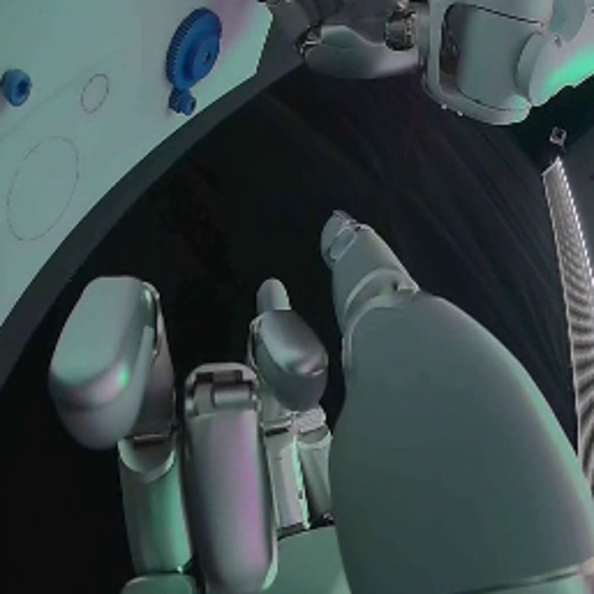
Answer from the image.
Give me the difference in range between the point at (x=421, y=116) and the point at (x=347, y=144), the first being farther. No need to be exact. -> 17 in
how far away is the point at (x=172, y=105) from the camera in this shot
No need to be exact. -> 11 in
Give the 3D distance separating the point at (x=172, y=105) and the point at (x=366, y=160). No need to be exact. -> 31 in
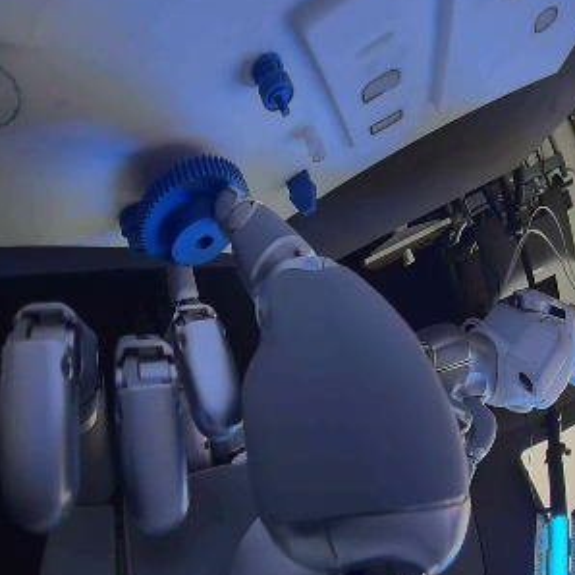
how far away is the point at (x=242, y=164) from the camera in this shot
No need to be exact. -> 6 in
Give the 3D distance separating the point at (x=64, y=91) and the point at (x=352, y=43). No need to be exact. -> 4 in
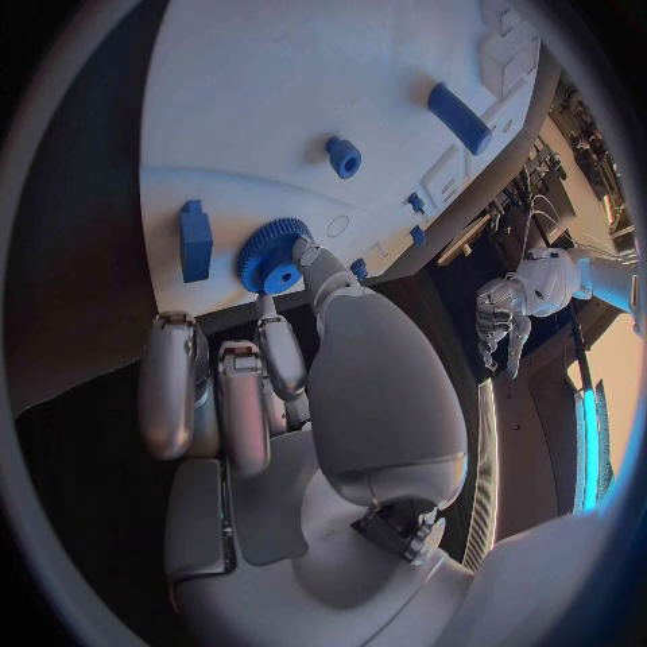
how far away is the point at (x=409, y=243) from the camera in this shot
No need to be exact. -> 12 in
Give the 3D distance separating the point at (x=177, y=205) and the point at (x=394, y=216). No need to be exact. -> 8 in
